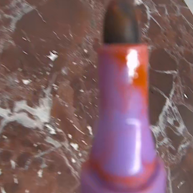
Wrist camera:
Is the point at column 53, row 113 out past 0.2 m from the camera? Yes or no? yes
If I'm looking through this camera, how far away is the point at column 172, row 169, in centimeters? 32.6 cm from the camera.
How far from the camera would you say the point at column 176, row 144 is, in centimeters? It's 34.8 cm away.
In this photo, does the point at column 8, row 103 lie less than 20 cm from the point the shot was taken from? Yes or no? no
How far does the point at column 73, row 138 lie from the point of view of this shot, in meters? Approximately 0.275 m.
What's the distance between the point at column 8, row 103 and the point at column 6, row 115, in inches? Estimated: 0.5 in.
